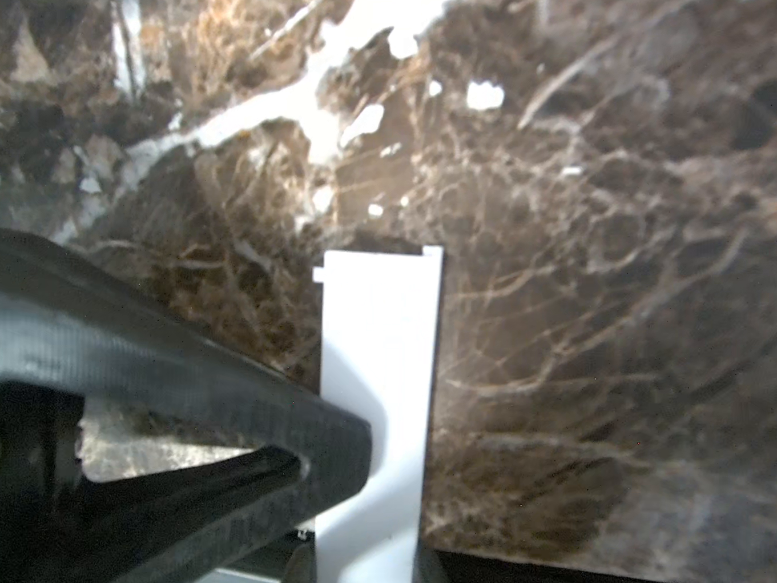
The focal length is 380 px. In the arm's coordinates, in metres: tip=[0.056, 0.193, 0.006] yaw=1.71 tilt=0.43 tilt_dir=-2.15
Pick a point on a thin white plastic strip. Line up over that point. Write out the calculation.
Thin white plastic strip: at (380, 304)
Going straight down, the gripper lands at: (364, 554)
Gap right in the image ~ 0.003 m
Gap up in the image ~ 0.058 m
Image right, in the arm's axes = (cos(yaw), sin(yaw)) = (cos(1.71), sin(1.71)) = (-0.139, 0.990)
Image up, in the arm's axes = (-sin(yaw), cos(yaw)) = (-0.990, -0.139)
Move = gap right * image right + gap up * image up = 0.003 * (-0.139, 0.990) + 0.058 * (-0.990, -0.139) = (-0.058, -0.005) m
New position = tip + move = (0.056, 0.193) + (-0.058, -0.005) = (-0.002, 0.188) m
Distance to move = sqrt((-0.058)**2 + (-0.005)**2) = 0.058 m
Already lined up (within 0.02 m)? 0.058 >= 0.02, so no
